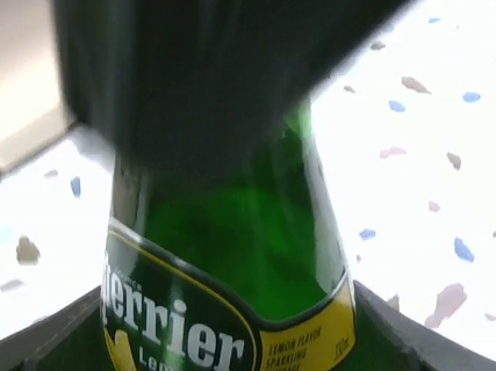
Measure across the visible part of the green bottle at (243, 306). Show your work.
Real span ≈ 5.7 cm
Edge pixels: (105, 340), (350, 281)
Apparent span = sqrt((350 - 105)^2 + (340 - 281)^2) = 252 px
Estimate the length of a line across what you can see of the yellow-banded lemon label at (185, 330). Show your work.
Real span ≈ 5.3 cm
Edge pixels: (103, 310), (335, 367)
Apparent span = sqrt((335 - 103)^2 + (367 - 310)^2) = 239 px
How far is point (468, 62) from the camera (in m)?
0.319
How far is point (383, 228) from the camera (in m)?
0.243
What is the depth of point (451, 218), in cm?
24.6
